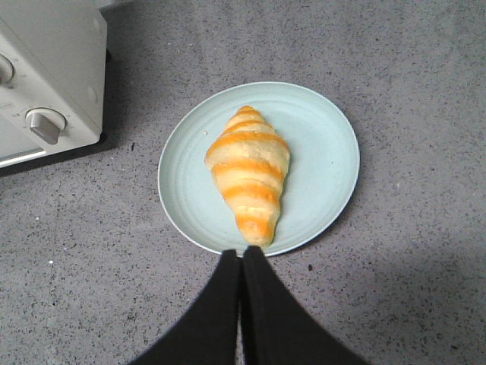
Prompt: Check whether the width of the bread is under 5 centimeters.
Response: No.

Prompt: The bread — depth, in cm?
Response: 34.1

